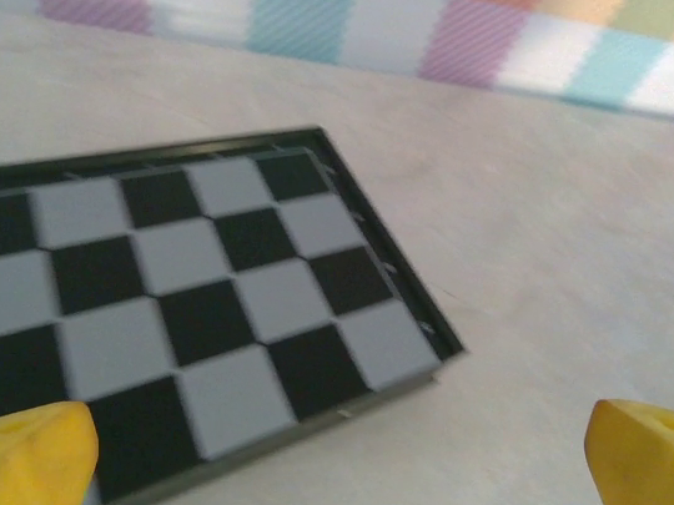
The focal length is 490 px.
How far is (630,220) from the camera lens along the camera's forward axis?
434 mm

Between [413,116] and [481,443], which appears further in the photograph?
[413,116]

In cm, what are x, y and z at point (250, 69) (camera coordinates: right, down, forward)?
(-7.6, -16.2, 42.7)

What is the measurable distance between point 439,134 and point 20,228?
0.333 m

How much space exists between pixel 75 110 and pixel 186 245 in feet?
0.570

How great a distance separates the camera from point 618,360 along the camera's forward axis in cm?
33.2

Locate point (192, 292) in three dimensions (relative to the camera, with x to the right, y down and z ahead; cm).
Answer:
(-7.0, 1.9, 23.7)

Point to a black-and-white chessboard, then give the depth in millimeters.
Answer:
(170, 304), 230 millimeters

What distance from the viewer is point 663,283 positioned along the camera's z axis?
39.2cm

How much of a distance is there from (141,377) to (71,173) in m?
0.124

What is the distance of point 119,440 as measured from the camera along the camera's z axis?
0.627 ft

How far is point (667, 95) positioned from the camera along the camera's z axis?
1.861 ft

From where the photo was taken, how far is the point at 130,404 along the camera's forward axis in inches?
7.87

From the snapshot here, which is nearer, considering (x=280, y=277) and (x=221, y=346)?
(x=221, y=346)

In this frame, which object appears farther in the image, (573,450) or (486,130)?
(486,130)

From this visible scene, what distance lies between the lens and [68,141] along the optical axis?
0.327 meters

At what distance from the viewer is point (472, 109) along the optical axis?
1.566 ft

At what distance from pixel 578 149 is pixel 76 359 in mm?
470
